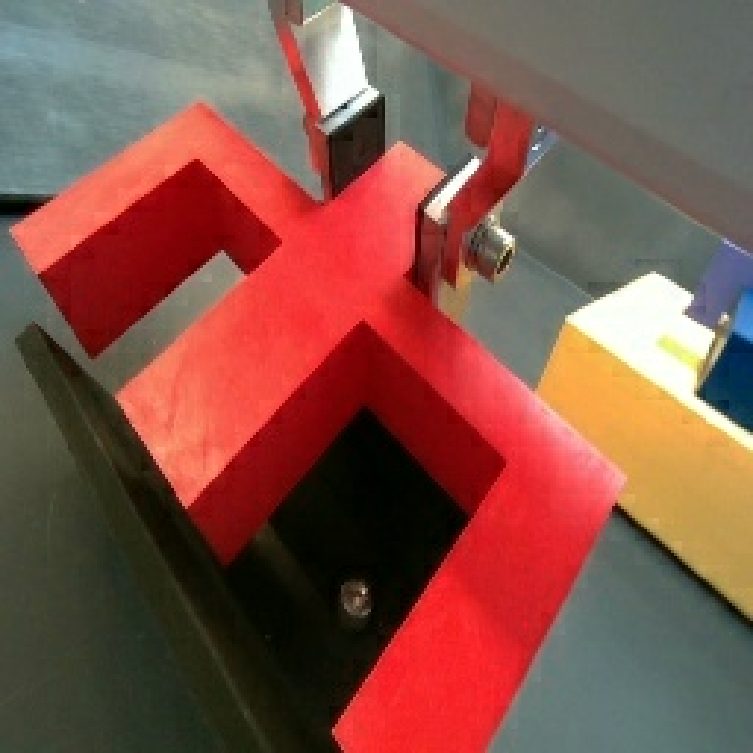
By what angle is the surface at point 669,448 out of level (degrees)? 90
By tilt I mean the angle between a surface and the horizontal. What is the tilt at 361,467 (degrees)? 48
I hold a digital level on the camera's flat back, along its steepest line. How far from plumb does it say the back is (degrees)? 29
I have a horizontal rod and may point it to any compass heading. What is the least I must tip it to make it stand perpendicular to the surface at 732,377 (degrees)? 3
